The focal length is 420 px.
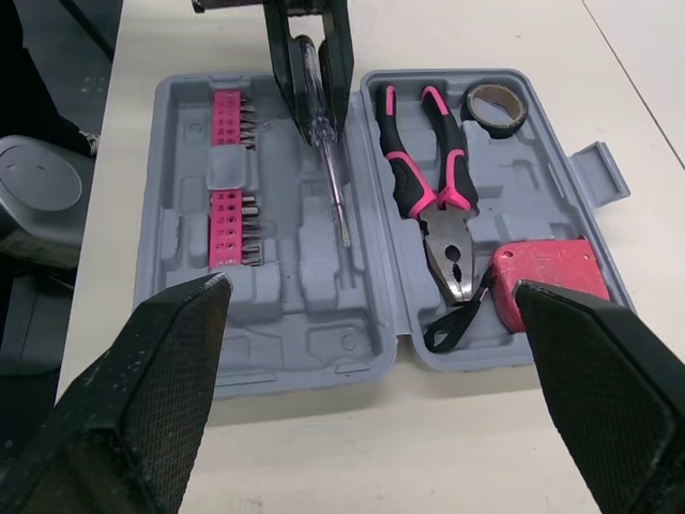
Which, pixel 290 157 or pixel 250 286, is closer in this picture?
pixel 250 286

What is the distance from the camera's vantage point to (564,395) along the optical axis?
8.1 cm

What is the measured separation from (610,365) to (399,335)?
0.15 m

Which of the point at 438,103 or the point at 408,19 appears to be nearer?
the point at 438,103

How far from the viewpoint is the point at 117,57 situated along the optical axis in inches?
11.60

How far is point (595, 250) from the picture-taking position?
0.736 feet

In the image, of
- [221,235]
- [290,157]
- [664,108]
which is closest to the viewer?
[221,235]

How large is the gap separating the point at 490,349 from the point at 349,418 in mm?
75

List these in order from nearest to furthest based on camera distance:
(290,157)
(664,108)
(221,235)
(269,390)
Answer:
(269,390), (221,235), (290,157), (664,108)

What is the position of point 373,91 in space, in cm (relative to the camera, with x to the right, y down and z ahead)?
(2.2, -11.3, 27.4)

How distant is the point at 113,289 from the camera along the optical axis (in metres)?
0.22

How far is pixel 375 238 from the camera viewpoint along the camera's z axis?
0.22 meters

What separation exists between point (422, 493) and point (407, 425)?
0.093ft

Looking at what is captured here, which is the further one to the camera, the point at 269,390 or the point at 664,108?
the point at 664,108

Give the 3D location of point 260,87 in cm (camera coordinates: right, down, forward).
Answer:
(-5.0, -11.1, 26.2)

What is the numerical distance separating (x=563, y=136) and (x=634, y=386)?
27.3 centimetres

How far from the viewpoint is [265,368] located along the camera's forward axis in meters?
0.19

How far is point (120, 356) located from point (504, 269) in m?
0.19

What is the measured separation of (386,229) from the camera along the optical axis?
0.23 meters

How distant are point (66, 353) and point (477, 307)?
0.20 m

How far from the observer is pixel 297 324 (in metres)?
0.20

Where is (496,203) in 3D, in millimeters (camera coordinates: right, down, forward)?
(91, -34, 243)

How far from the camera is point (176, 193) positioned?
23.5 centimetres
